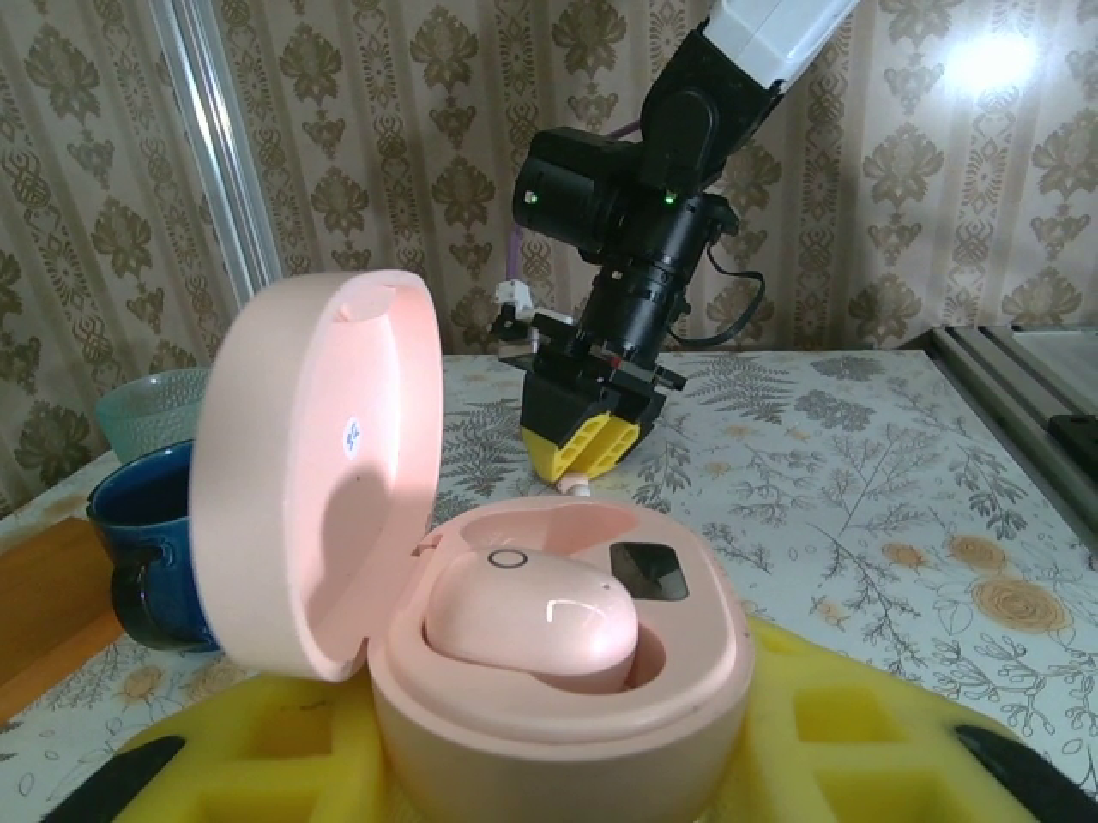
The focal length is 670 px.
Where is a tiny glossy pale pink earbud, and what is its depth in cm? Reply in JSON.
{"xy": [520, 609], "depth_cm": 7.3}
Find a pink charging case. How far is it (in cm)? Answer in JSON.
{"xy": [555, 758], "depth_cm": 6.1}
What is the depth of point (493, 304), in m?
0.74
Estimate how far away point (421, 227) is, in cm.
71.8
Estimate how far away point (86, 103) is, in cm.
57.0
